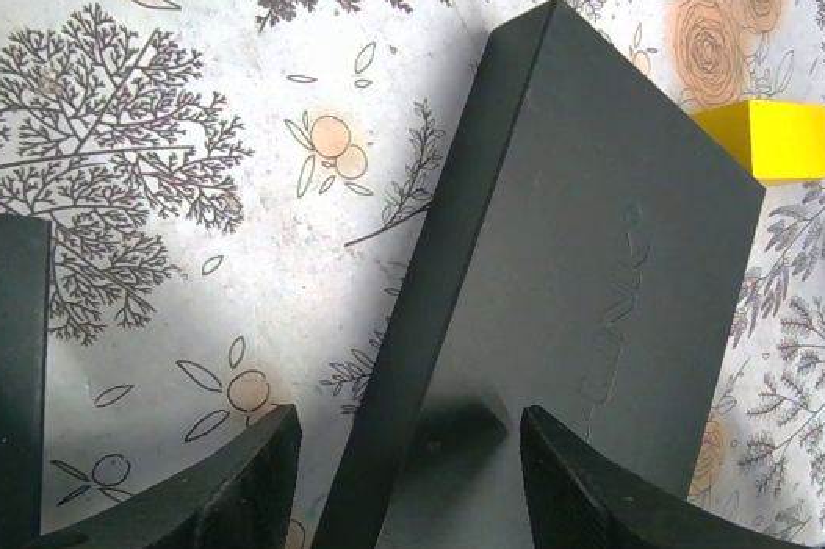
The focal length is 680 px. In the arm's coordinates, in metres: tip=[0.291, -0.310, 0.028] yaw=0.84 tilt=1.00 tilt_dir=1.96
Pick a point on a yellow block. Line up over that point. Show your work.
Yellow block: at (775, 133)
Where the gripper would land: (411, 412)
Offset right in the picture: about 0.132 m
Offset up in the picture: about 0.081 m
Picture right, in the arm's axes = (cos(yaw), sin(yaw)) = (cos(0.84), sin(0.84)) = (0.667, 0.745)
Picture up, in the arm's axes = (-sin(yaw), cos(yaw)) = (-0.745, 0.667)
Move = offset right * picture right + offset up * picture up = 0.132 * (0.667, 0.745) + 0.081 * (-0.745, 0.667) = (0.028, 0.152) m
New position = tip + move = (0.291, -0.310) + (0.028, 0.152) = (0.319, -0.158) m
Length of the move = sqrt(0.028^2 + 0.152^2) = 0.155 m
Lined up to begin with (within 0.02 m)? 0.155 >= 0.02, so no
